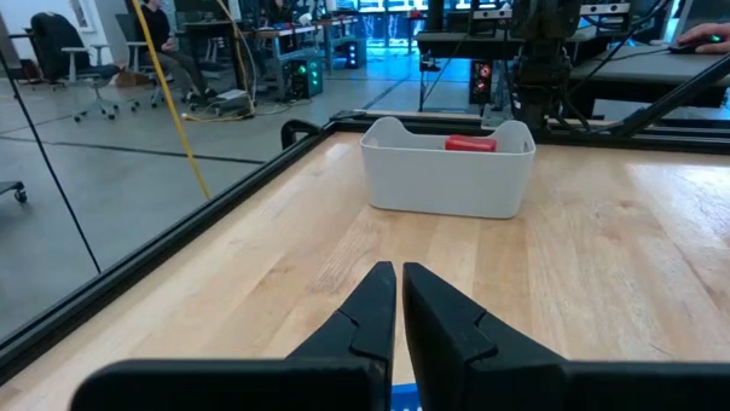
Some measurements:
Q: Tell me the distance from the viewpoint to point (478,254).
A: I'd say 39.5 centimeters.
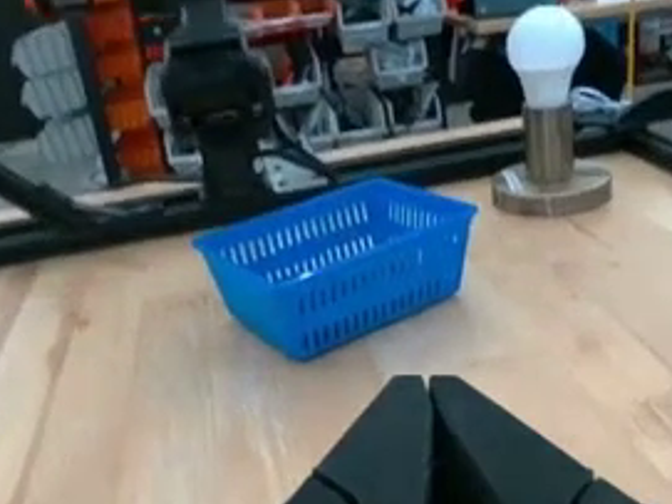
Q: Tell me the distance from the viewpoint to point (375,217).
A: I'd say 57.9 centimeters.
